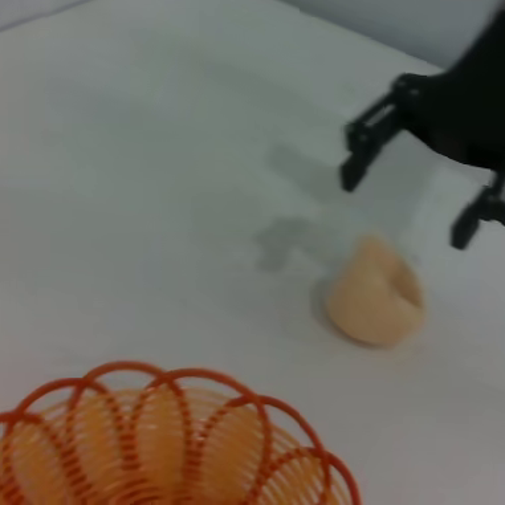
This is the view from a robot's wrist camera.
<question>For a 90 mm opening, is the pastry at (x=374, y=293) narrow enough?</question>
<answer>yes</answer>
